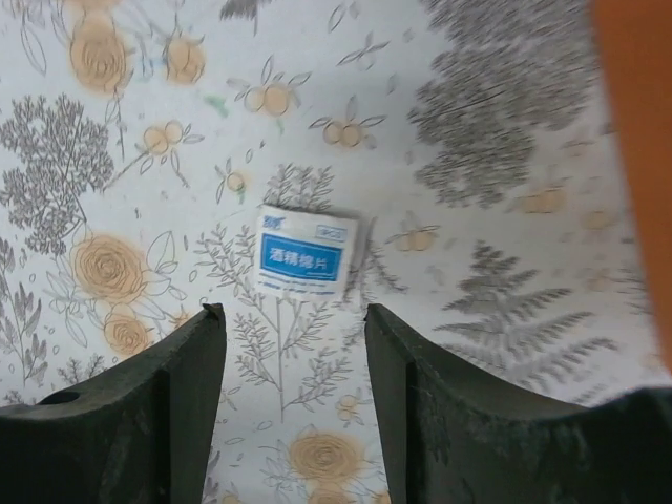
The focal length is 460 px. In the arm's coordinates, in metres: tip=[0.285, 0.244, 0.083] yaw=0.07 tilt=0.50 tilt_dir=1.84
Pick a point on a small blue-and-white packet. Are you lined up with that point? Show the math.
Small blue-and-white packet: at (307, 252)
Spot straight below the gripper: (313, 235)
Error right in the picture: about -0.003 m
Error up in the picture: about -0.009 m
Picture right, in the arm's axes = (cos(yaw), sin(yaw)) = (cos(0.07), sin(0.07)) = (0.998, 0.070)
Picture up, in the arm's axes = (-sin(yaw), cos(yaw)) = (-0.070, 0.998)
Move = error right * picture right + error up * picture up = -0.003 * (0.998, 0.070) + (-0.009) * (-0.070, 0.998) = (-0.002, -0.009) m
New position = tip + move = (0.285, 0.244) + (-0.002, -0.009) = (0.283, 0.235) m
Distance to move = sqrt((-0.002)^2 + (-0.009)^2) = 0.009 m
Lined up (within 0.02 m)? 0.009 < 0.02, so yes
